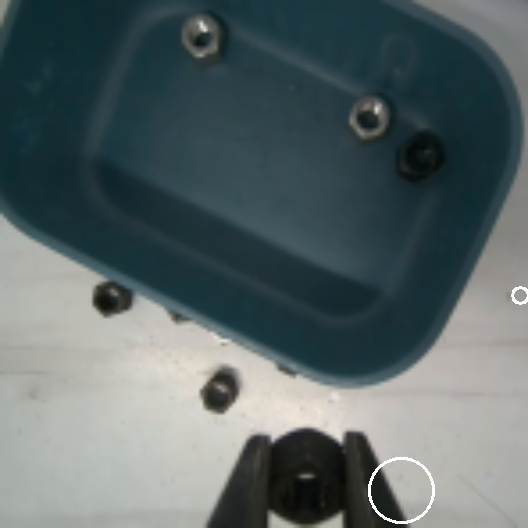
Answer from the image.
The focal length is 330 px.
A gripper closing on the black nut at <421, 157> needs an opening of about 30 millimeters.
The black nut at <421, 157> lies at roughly 206 millimeters from the camera.
